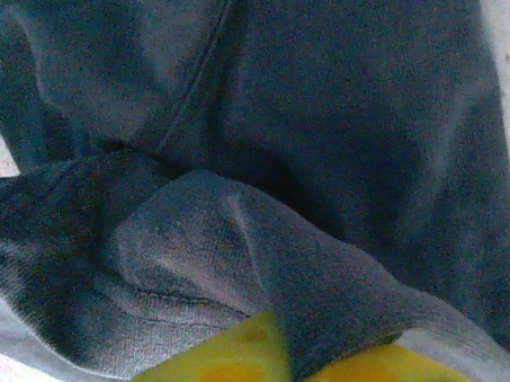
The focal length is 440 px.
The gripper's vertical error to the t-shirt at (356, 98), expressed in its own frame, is 3.5 centimeters up.
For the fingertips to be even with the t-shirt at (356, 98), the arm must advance 5.6 centimeters.
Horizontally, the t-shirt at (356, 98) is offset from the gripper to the right.
